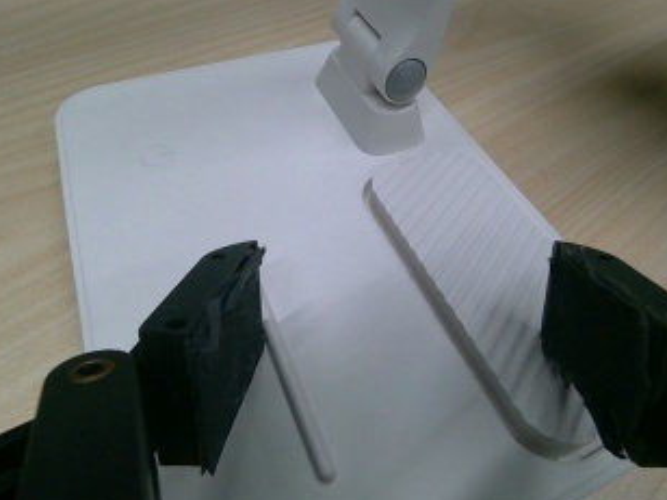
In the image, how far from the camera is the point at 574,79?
0.701ft

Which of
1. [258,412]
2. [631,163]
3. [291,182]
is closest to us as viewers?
[258,412]

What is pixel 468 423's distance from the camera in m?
0.106

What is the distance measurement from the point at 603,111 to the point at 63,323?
0.216 metres

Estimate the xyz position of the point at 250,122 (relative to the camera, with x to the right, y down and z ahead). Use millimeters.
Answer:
(-27, -43, 159)

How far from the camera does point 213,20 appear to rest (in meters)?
0.225

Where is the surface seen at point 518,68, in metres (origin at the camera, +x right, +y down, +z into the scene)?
(0.088, -0.086, 0.217)

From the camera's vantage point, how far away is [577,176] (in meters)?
0.171

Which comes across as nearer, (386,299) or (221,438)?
(221,438)

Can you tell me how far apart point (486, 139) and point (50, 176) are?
15.3 cm

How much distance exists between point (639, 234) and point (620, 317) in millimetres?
103

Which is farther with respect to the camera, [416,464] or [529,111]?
[529,111]

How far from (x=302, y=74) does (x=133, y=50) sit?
81 mm

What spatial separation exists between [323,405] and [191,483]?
3.3 cm

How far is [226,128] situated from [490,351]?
0.108 metres

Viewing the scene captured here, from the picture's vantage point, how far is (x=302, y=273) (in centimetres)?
12.2

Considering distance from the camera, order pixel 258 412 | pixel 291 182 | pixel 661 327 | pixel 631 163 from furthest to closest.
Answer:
pixel 631 163 > pixel 291 182 > pixel 258 412 > pixel 661 327

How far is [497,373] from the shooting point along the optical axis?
0.339ft

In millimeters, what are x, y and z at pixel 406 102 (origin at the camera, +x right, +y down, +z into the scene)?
(24, -47, 150)

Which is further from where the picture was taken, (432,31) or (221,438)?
(432,31)

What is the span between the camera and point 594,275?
0.259 ft

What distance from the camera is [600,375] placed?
0.076m

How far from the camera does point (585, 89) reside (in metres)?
0.209
